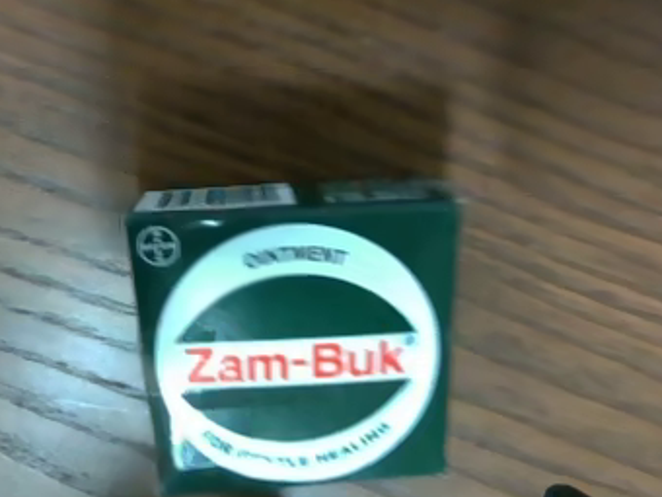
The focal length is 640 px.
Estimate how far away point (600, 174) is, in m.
0.143
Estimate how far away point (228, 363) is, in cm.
12.5
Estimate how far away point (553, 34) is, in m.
0.131
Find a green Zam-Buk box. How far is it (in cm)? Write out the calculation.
Position in the image: (294, 275)
Opposite edges: (142, 344), (449, 325)
Apparent size = √((449 − 142)² + (344 − 325)²) = 308 px
True size ≈ 6.0 cm
Depth = focal length × true size ÷ apparent size = 640 × 6.0 ÷ 308 = 12.5 cm
